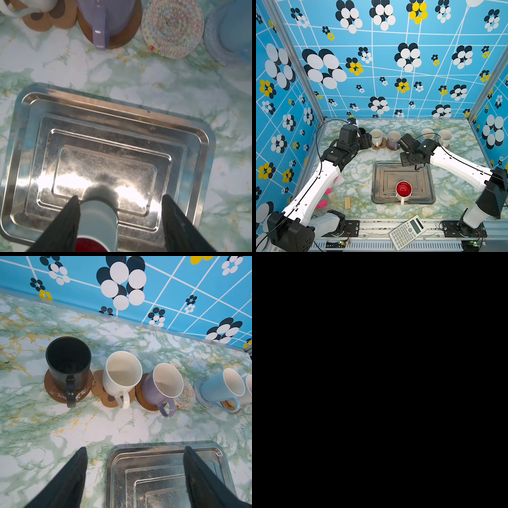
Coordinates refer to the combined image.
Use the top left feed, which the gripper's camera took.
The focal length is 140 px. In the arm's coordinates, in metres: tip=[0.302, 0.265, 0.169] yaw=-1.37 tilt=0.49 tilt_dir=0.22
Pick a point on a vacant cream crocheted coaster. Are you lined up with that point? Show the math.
Vacant cream crocheted coaster: pixel (172, 29)
Where the gripper would land: (117, 156)
Offset right in the picture ≈ 0.092 m
Offset up in the picture ≈ 0.208 m
Picture right, in the arm's axes = (cos(yaw), sin(yaw)) = (cos(-1.37), sin(-1.37)) = (0.199, -0.980)
Picture up, in the arm's axes = (-sin(yaw), cos(yaw)) = (0.980, 0.199)
Move = offset right · picture right + offset up · picture up = 0.092 · (0.199, -0.980) + 0.208 · (0.980, 0.199) = (0.222, -0.049) m
Goal = tip + move = (0.302, 0.265) + (0.222, -0.049) = (0.524, 0.216) m
Distance to move = √(0.222² + (-0.049)²) = 0.227 m
Lined up (within 0.02 m)? 0.227 ≥ 0.02, so no
